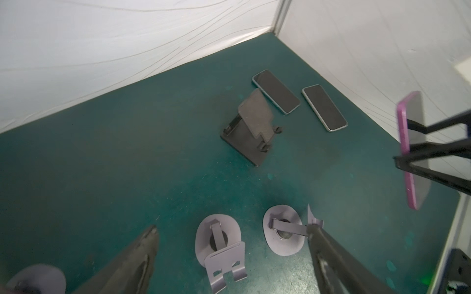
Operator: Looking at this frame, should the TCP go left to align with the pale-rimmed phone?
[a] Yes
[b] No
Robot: [b]
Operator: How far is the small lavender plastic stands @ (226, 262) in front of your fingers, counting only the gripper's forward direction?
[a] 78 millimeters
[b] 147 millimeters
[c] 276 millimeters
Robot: [a]
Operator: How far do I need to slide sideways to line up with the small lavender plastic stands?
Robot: Left: 7 millimeters
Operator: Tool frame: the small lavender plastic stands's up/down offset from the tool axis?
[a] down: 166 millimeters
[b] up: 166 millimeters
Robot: [a]
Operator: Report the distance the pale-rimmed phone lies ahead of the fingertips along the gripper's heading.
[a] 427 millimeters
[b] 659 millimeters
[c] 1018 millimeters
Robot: [a]
